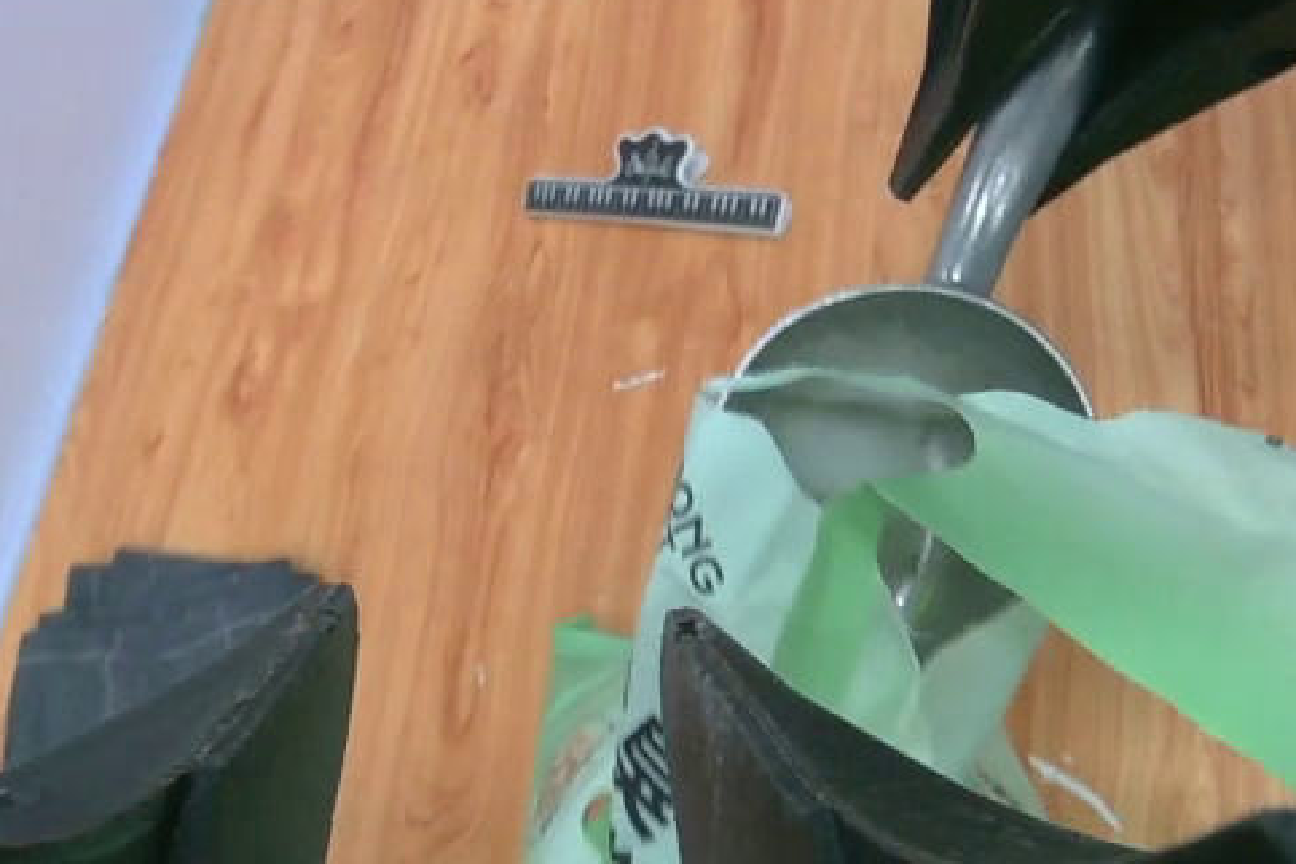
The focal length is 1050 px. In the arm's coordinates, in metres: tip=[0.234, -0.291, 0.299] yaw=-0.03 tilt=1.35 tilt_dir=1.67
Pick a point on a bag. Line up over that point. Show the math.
Bag: pixel (1179, 543)
Going straight down, the gripper lands at: (898, 842)
Gap right in the picture ≈ 0.090 m
Gap up in the picture ≈ 0.028 m
Picture right, in the arm's axes = (cos(yaw), sin(yaw)) = (cos(-0.03), sin(-0.03)) = (1.000, -0.030)
Picture up, in the arm's axes = (-sin(yaw), cos(yaw)) = (0.030, 1.000)
Move = gap right * picture right + gap up * picture up = 0.090 * (1.000, -0.030) + 0.028 * (0.030, 1.000) = (0.091, 0.025) m
Target = tip + move = (0.234, -0.291) + (0.091, 0.025) = (0.325, -0.266) m
Length of the move = sqrt(0.091^2 + 0.025^2) = 0.094 m
Lined up already (within 0.02 m)? 0.094 >= 0.02, so no
